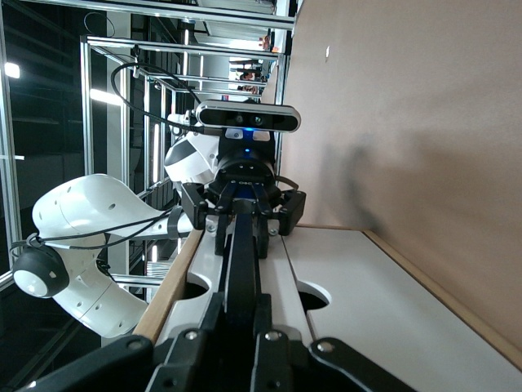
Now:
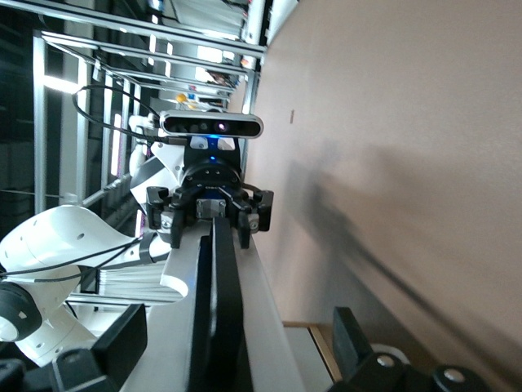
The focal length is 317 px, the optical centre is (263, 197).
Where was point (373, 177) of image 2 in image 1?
[425, 28]
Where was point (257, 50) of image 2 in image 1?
[287, 21]
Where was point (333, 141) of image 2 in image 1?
[375, 36]
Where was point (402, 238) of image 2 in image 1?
[465, 58]
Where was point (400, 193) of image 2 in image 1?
[460, 14]
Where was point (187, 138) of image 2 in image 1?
moved
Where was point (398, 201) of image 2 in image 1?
[457, 25]
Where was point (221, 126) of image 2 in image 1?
moved
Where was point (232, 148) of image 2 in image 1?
moved
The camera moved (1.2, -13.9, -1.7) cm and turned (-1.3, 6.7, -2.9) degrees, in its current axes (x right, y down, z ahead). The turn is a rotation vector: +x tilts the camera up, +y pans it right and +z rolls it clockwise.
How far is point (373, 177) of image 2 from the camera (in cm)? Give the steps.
In image 1: (425, 28)
Lens distortion: small
Corrected for the turn = (425, 28) rotated by (1.3, -6.7, 2.9) degrees = (390, 35)
Disparity in y = 35 - 177 = -142 px
Pixels from centre = 35 - 197 = -162 px
Depth = (focal length * move down - pixels from centre * move ahead) / disparity = (317 * (-13.9) - (-162) * (-1.7)) / (-142) = (-4406.3 - 275.4) / (-142) = -4681.7 / (-142) = 33.0 cm
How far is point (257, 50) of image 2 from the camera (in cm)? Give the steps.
In image 1: (287, 21)
Lens distortion: small
Corrected for the turn = (287, 21) rotated by (1.3, -6.7, 2.9) degrees = (259, 13)
Disparity in y = 13 - 50 = -37 px
Pixels from centre = 13 - 197 = -184 px
Depth = (focal length * move down - pixels from centre * move ahead) / disparity = (317 * (-13.9) - (-184) * (-1.7)) / (-37) = (-4406.3 - 312.8) / (-37) = -4719.1 / (-37) = 127.5 cm
